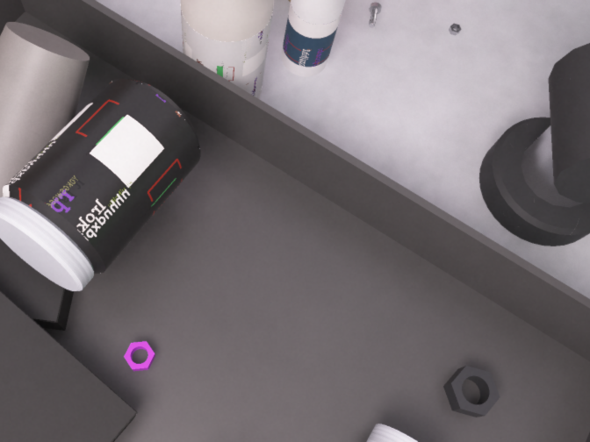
real distance the cup @ [15, 108] to the jar @ [97, 183] ... 7.9 centimeters.
deeper of the nut @ [483, 385] and the jar @ [97, 183] ... The nut.
farther from camera (the cup @ [15, 108] vs pixel [411, 288]) ... Pixel [411, 288].
pixel [66, 431] distance from viewpoint ... 39.5 centimeters.
pixel [25, 87] z-depth ... 38.8 centimeters.
pixel [356, 433]/pixel [159, 5] closer to camera ... Pixel [356, 433].
